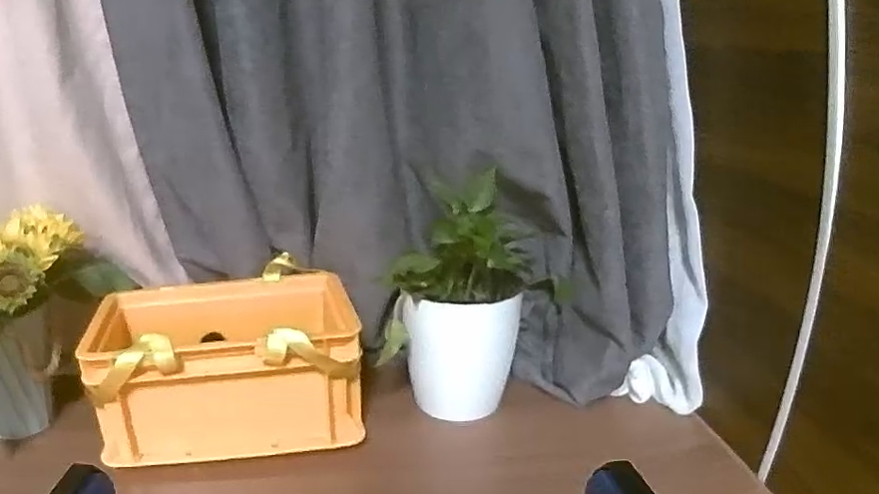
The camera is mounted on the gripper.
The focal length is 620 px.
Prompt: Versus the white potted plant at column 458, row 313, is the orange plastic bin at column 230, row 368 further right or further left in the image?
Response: Left

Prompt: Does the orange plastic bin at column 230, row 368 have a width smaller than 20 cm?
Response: No

